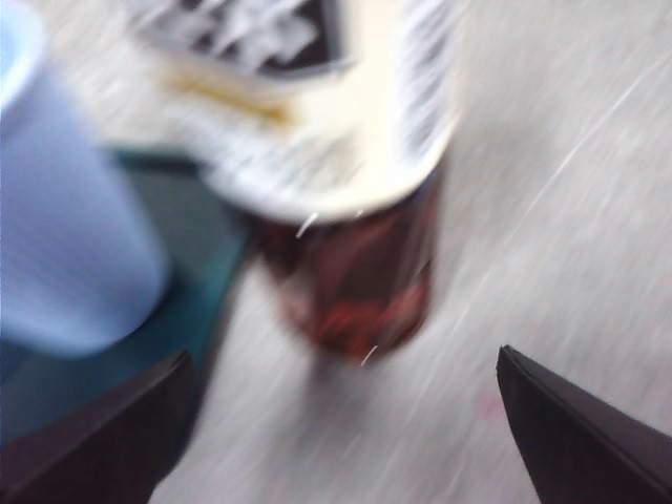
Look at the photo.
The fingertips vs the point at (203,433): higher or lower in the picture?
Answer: In the picture, the fingertips appear higher than the point at (203,433).
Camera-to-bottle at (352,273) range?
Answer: Roughly 4.9 inches from the viewpoint.
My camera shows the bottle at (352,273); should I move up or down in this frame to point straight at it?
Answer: Shift up, then it points at the bottle at (352,273).
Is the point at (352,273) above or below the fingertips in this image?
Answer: In the image, the point at (352,273) is above the fingertips.
